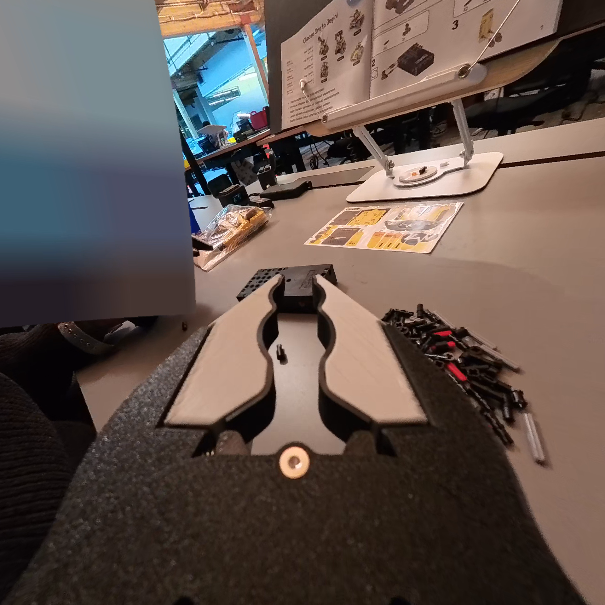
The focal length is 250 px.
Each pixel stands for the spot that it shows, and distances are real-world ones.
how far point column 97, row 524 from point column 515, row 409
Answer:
roughly 188 mm
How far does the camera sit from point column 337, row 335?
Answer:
roughly 92 mm
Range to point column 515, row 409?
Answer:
roughly 145 mm
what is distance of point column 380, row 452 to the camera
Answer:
roughly 64 mm
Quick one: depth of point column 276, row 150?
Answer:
roughly 2322 mm
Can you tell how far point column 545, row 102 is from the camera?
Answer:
roughly 1470 mm
